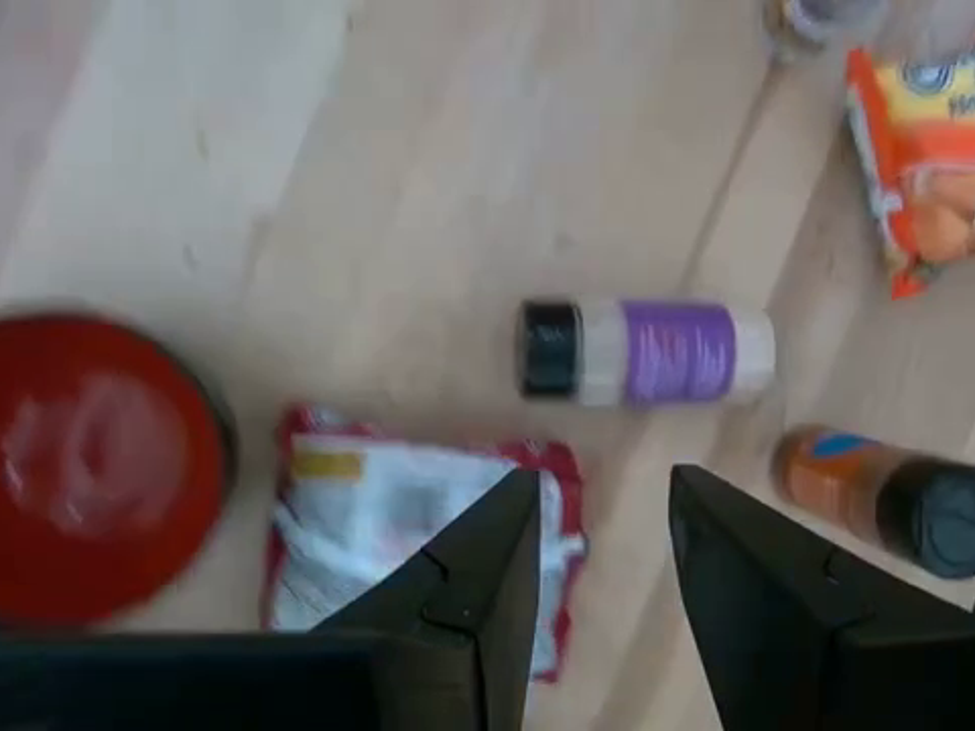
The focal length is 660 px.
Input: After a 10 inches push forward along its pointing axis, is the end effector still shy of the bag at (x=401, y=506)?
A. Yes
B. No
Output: B
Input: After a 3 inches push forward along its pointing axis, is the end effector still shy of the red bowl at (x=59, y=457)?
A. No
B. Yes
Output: B
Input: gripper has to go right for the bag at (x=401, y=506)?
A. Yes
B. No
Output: B
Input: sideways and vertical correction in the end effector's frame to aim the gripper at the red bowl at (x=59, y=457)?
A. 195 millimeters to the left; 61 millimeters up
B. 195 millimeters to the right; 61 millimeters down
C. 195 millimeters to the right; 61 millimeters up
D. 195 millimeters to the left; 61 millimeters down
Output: D
